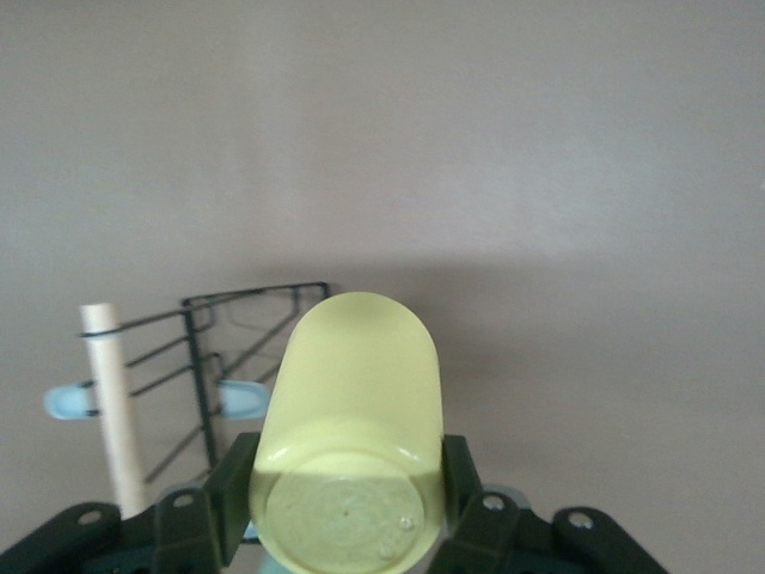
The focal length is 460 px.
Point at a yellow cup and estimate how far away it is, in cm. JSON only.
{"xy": [347, 487], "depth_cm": 12.6}
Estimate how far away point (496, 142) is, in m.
0.35
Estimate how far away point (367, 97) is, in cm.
36.0
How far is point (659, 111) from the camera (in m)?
0.33
